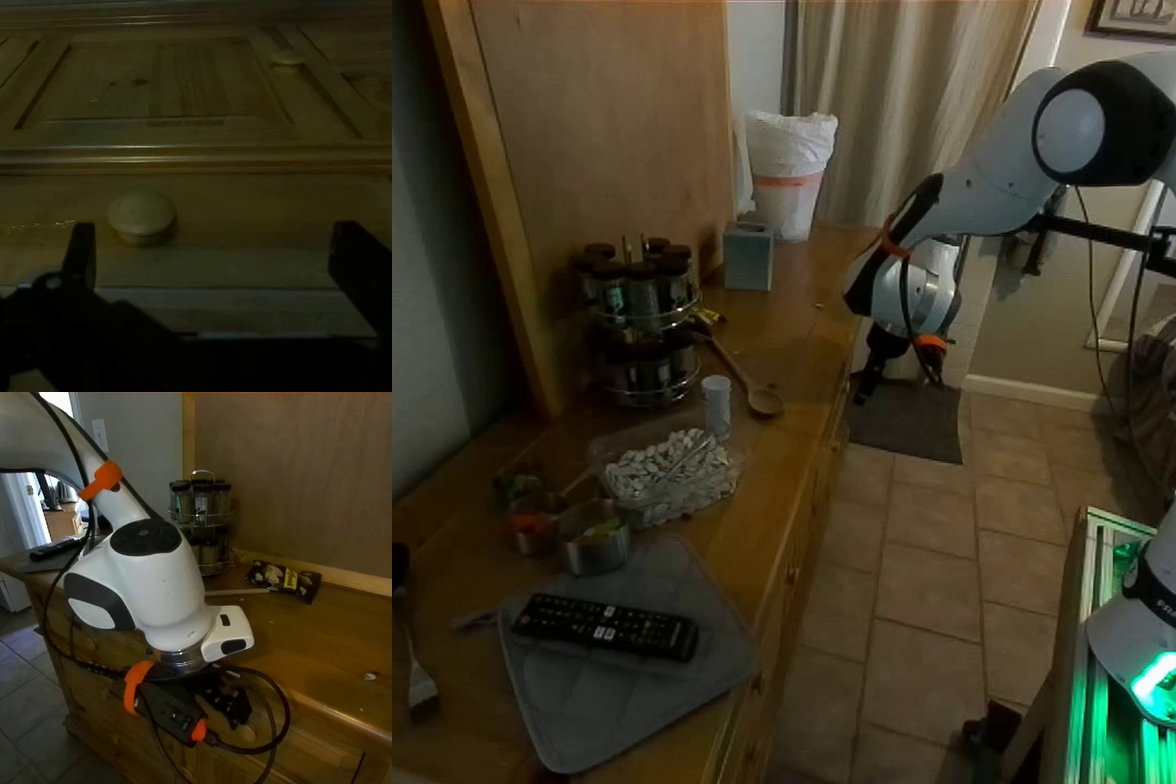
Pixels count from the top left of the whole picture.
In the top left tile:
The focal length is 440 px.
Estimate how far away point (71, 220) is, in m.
0.317
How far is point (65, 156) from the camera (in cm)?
38.5
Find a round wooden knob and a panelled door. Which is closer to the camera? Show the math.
Round wooden knob: pixel (142, 214), depth ≈ 28.8 cm
Panelled door: pixel (160, 86), depth ≈ 53.0 cm
Depths: 28.8 < 53.0
Closer: round wooden knob
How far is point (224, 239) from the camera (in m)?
0.291
